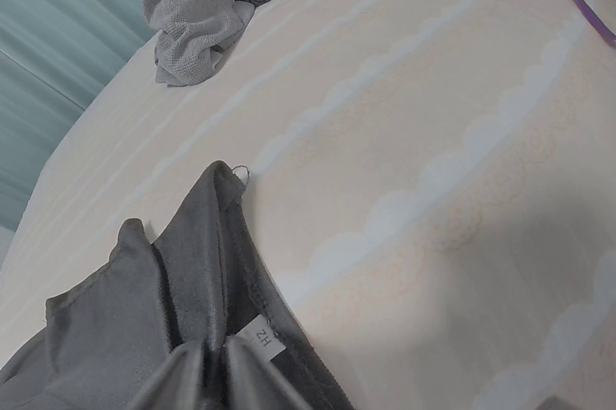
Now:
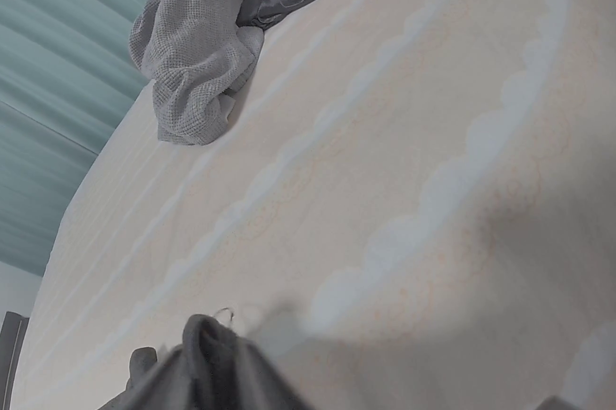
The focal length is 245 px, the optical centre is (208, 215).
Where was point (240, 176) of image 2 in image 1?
[218, 100]
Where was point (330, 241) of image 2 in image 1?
[268, 125]
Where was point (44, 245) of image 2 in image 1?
[19, 199]
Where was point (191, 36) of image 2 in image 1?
[196, 1]
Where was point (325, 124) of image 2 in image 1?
[279, 66]
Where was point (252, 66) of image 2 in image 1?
[240, 32]
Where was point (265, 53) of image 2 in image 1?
[251, 24]
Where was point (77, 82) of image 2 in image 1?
[74, 37]
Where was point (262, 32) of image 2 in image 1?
[253, 7]
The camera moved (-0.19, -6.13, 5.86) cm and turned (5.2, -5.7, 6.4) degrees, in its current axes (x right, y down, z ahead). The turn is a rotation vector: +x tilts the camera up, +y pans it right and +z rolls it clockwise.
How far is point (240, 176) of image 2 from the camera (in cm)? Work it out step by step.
Same point in image 1: (218, 100)
Lens distortion: too large to triangulate
Depth: about 16.3 cm
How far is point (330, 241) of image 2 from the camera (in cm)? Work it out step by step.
Same point in image 1: (268, 125)
Lens distortion: too large to triangulate
Depth: about 9.6 cm
